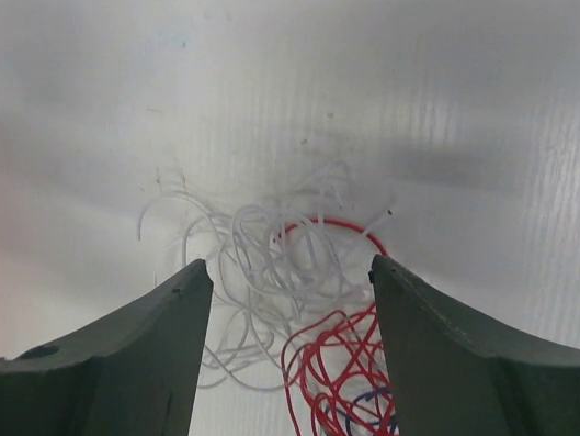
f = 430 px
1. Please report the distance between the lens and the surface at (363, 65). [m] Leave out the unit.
0.174
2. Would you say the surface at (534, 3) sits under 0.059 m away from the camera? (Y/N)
N
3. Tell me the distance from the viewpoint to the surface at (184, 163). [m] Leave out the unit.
0.220
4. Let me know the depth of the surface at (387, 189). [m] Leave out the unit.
0.180
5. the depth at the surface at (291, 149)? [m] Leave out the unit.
0.194
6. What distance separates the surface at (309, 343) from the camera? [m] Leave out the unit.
0.209
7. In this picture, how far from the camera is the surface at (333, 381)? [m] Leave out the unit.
0.207
